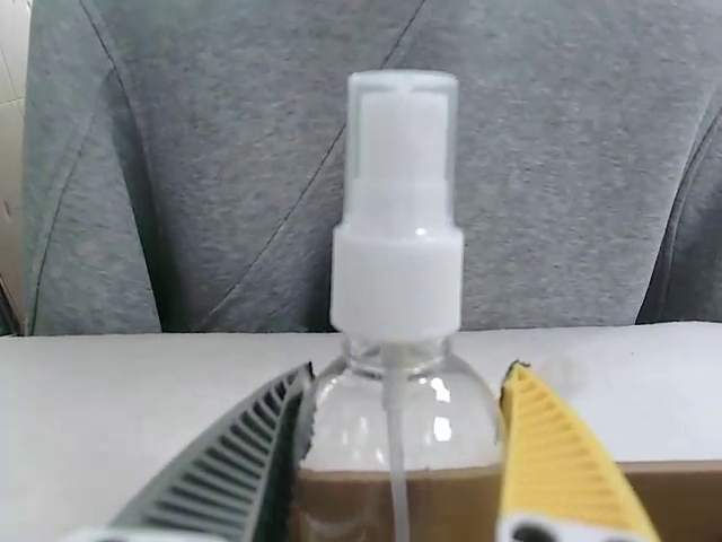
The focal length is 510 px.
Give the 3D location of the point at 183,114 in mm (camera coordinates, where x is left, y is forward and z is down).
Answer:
(73, 224, -66)

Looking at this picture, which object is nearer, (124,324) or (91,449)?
(91,449)

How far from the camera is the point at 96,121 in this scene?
0.711 ft

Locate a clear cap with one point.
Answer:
(399, 226)

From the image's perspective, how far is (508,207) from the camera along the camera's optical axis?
0.868 feet

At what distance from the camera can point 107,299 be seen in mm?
265

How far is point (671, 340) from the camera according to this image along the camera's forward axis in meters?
0.29

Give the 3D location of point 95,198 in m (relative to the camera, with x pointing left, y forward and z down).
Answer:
(0.113, 0.228, -0.030)

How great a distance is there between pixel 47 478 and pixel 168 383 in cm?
5.9

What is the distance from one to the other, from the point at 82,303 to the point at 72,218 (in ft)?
0.17

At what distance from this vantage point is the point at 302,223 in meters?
0.26

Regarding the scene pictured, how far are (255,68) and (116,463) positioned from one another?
165 mm

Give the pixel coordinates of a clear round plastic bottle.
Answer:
(397,436)

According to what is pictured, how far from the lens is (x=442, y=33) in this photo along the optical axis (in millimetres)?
215

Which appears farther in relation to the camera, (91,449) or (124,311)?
(124,311)

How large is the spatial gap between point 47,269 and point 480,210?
21.4cm

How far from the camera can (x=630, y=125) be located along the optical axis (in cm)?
27.0

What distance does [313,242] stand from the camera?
0.26 meters
